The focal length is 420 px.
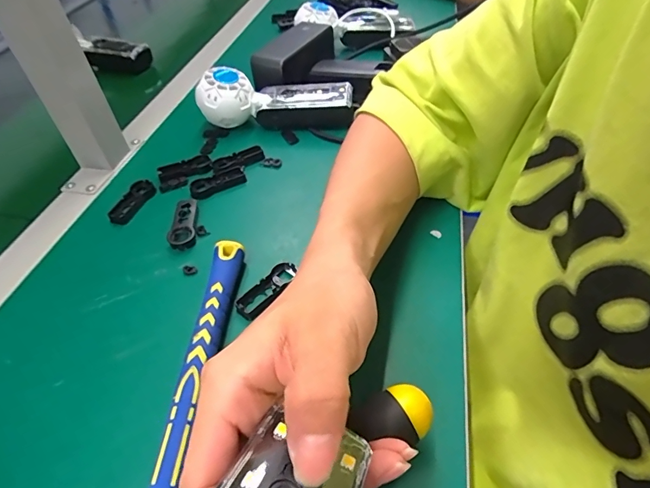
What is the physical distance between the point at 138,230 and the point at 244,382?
270mm

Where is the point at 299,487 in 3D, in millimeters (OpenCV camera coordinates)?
(-8, 79, 138)

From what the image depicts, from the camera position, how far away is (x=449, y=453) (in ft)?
0.79

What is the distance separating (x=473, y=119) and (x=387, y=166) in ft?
0.26

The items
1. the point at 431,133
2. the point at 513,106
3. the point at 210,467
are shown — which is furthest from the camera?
the point at 431,133

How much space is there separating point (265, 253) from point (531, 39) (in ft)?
0.80

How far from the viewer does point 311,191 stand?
40.5cm

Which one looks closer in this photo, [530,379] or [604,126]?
[604,126]

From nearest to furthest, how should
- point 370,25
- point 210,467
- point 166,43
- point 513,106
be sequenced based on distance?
point 210,467
point 513,106
point 370,25
point 166,43

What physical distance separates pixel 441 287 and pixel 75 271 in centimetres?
29.5

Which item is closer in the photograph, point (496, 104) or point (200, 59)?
point (496, 104)

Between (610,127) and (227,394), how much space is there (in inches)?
9.05

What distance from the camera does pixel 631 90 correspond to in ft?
0.69

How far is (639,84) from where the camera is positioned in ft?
0.68

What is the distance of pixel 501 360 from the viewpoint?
1.090 feet

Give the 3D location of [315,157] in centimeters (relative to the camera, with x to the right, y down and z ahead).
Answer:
(-1.0, -8.9, 43.9)

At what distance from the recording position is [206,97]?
450mm

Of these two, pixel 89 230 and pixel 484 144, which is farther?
pixel 89 230

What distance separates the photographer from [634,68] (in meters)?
0.21

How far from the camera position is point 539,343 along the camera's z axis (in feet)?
0.99

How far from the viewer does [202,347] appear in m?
0.27

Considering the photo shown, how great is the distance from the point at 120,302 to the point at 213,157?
7.29 inches

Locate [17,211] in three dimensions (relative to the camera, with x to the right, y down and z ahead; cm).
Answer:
(-84.5, -8.8, 117.7)
